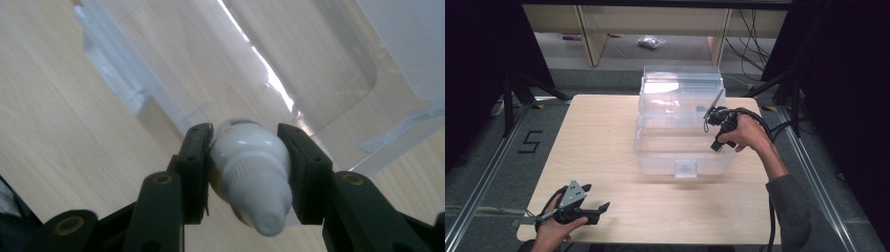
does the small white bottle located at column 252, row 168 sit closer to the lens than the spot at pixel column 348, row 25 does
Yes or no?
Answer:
Yes.
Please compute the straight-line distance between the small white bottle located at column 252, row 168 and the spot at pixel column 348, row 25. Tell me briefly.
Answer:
That's roughly 23.4 centimetres.
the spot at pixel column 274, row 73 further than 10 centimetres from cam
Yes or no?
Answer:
Yes.
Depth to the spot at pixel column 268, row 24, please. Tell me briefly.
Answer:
About 23.2 centimetres from the camera.
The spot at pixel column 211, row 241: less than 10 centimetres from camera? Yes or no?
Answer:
No.
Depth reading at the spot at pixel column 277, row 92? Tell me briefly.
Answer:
It's roughly 24.2 centimetres from the lens.
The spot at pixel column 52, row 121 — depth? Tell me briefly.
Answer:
The camera is 24.0 centimetres from the spot at pixel column 52, row 121.
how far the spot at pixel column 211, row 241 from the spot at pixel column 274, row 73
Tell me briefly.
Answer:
Approximately 20.2 centimetres.
